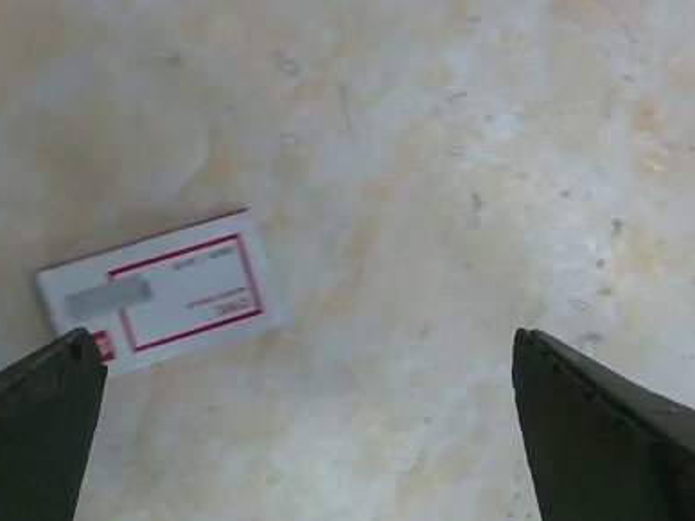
Q1. Verify: width of the red-and-white box near [189, 290] > 9 centimetres?
A. Yes
B. No
A1. B

Q2. What size is the red-and-white box near [189, 290] along its longest edge?
A. 7 centimetres
B. 20 centimetres
C. 12 centimetres
A2. A

Q3. Estimate the camera's range to the red-and-white box near [189, 290].
A. 47 centimetres
B. 10 centimetres
C. 22 centimetres
A3. C

